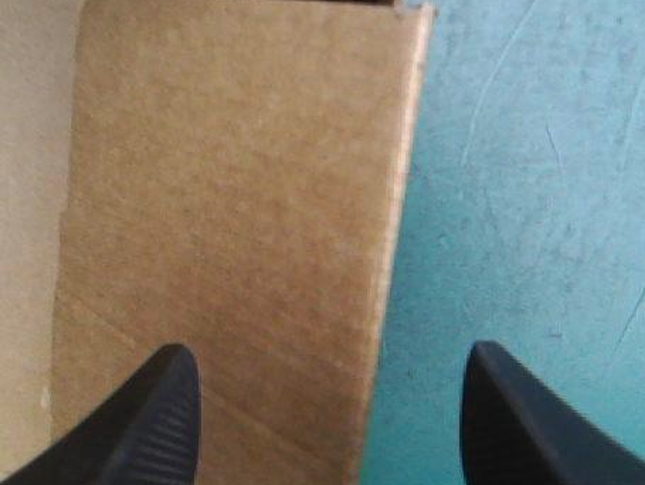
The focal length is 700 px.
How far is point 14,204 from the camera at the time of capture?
237 millimetres

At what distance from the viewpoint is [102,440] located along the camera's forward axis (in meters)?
0.088

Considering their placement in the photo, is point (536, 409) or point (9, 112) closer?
point (536, 409)

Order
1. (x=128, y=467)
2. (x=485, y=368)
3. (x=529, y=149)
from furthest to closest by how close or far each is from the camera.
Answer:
(x=529, y=149)
(x=485, y=368)
(x=128, y=467)

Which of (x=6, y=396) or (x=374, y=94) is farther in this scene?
(x=6, y=396)

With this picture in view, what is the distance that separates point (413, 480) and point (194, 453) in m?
0.147

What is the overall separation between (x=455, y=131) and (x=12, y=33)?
5.89 inches

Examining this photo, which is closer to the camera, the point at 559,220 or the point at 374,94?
the point at 374,94

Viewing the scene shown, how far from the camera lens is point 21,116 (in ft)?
0.764

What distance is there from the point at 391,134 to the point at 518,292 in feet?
0.447

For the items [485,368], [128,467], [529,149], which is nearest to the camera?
[128,467]

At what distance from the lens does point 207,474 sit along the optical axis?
0.539ft

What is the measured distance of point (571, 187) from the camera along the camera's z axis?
0.753 feet

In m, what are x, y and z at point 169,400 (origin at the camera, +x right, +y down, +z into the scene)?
(-0.022, 0.023, 0.103)

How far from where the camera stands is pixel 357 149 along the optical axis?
0.121 m

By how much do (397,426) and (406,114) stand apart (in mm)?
157

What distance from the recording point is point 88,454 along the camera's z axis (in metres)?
0.085

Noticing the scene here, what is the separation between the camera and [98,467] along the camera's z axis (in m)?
0.082

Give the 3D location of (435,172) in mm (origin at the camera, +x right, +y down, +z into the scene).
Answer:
(37, -23, 231)

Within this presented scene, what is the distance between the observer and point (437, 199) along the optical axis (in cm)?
23.2

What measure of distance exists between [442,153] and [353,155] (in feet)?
0.374

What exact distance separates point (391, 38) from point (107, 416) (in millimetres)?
71

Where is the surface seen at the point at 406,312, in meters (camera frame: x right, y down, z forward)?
(0.028, 0.024, 0.239)
